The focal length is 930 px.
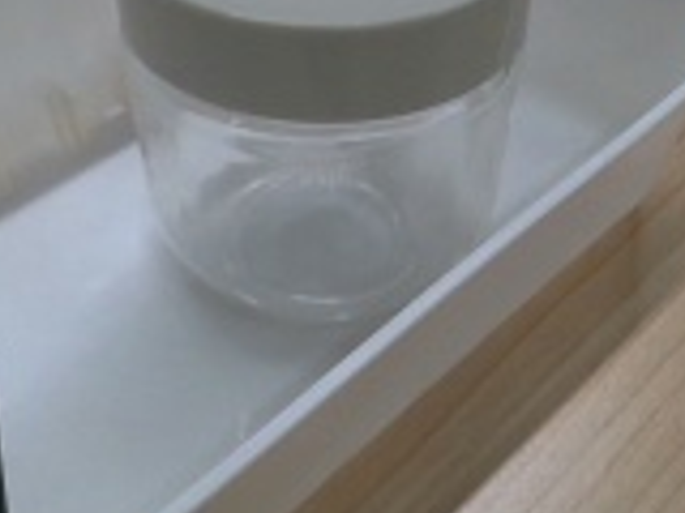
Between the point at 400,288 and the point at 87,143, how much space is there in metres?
0.10

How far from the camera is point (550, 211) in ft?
0.59

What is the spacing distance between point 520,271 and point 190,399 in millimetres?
78

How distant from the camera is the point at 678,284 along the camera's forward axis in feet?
0.78

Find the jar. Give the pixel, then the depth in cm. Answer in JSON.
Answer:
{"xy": [323, 61], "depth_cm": 15.2}

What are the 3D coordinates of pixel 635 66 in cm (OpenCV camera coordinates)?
(7.7, -5.0, 24.8)

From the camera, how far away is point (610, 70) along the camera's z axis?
0.26 m

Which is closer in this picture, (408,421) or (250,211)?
(250,211)

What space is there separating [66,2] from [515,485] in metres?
0.16

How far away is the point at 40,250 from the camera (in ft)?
0.78

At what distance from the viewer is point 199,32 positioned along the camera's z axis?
15.5cm

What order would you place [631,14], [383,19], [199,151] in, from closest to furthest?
[383,19], [199,151], [631,14]

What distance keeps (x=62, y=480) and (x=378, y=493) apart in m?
0.07

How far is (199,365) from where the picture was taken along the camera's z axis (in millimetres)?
214

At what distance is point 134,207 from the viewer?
24.8 centimetres

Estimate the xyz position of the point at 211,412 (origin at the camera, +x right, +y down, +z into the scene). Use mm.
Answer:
(-29, 35, 205)

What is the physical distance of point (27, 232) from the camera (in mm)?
241

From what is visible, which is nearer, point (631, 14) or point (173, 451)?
point (173, 451)
